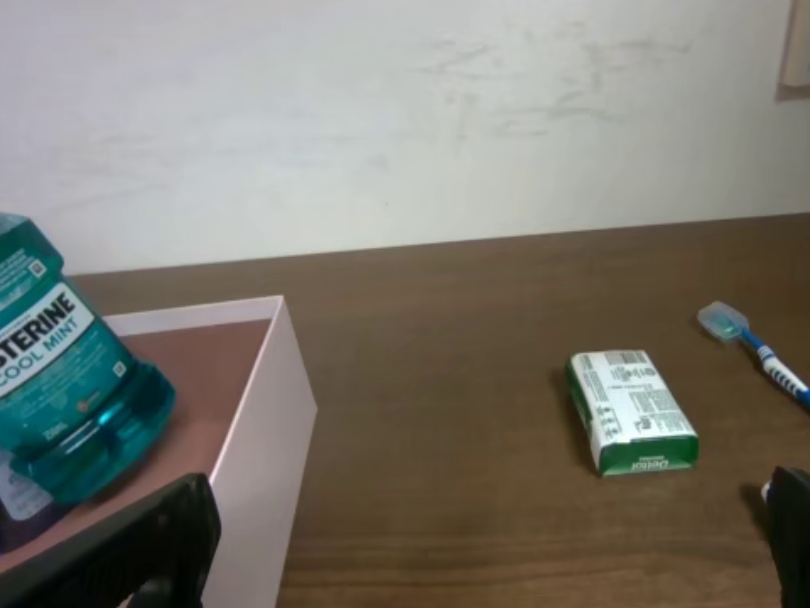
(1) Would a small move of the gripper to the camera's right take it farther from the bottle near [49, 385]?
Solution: Yes.
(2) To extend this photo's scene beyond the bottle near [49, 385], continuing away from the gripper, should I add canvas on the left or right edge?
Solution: Left.
